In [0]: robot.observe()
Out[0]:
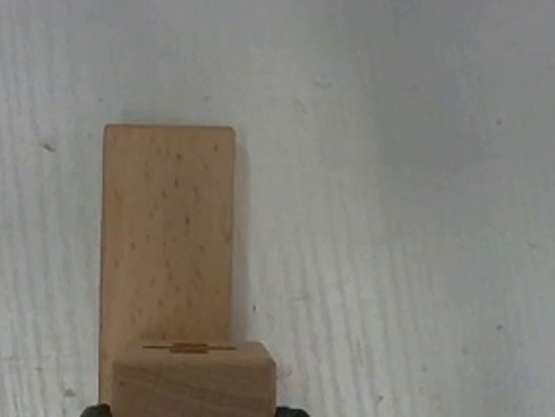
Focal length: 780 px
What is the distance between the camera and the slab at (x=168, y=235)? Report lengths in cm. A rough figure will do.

~17 cm

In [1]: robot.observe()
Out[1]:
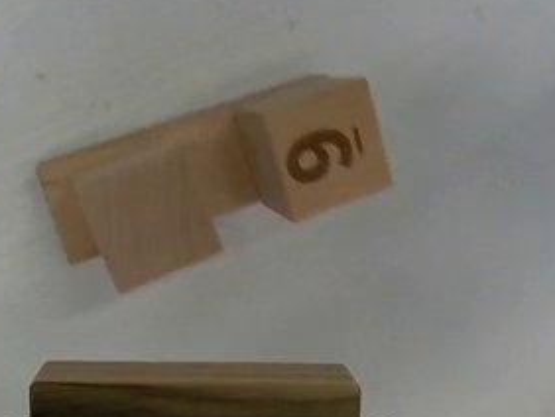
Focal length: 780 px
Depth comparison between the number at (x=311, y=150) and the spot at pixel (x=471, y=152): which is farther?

The spot at pixel (x=471, y=152)

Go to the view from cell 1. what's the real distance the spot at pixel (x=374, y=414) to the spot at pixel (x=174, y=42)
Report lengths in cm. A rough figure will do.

~15 cm

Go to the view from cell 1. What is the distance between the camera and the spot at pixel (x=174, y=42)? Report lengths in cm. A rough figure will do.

~23 cm

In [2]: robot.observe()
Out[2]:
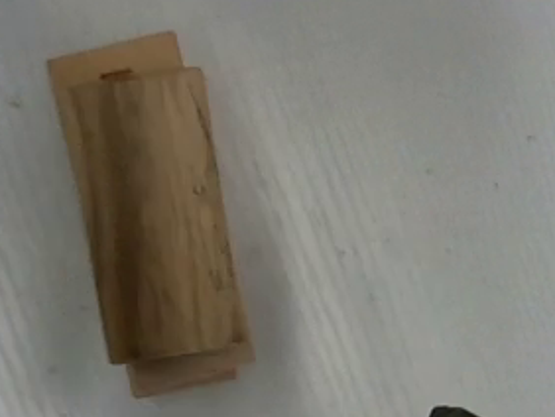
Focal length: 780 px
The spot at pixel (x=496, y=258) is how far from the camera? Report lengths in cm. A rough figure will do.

~24 cm

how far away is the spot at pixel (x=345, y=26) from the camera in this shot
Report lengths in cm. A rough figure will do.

~23 cm

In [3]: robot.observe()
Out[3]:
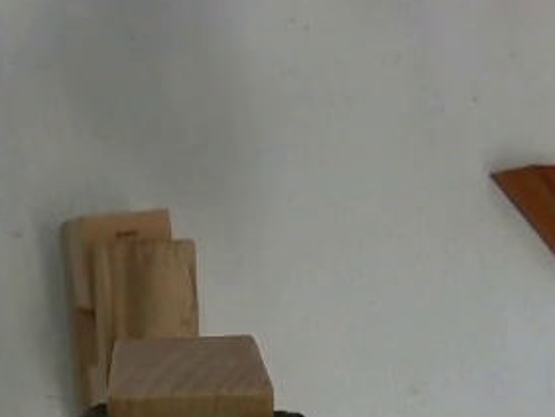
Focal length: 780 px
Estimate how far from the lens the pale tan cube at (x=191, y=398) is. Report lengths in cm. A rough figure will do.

~13 cm

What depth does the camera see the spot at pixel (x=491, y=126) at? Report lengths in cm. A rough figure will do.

~36 cm

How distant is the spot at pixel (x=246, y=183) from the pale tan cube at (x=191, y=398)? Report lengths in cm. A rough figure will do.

~18 cm

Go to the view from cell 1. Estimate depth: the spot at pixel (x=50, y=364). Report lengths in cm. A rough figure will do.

~14 cm

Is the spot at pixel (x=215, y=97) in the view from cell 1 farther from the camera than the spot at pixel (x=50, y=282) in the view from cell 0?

Yes

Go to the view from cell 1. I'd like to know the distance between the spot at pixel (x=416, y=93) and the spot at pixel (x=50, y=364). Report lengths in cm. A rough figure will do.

~16 cm

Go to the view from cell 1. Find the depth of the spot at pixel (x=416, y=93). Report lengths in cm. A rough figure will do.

~26 cm

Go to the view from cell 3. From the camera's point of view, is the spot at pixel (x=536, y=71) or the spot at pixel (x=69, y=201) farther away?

The spot at pixel (x=536, y=71)

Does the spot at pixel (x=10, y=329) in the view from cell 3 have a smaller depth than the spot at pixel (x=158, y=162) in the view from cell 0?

No

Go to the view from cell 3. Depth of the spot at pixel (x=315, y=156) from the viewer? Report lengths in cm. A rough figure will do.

~32 cm

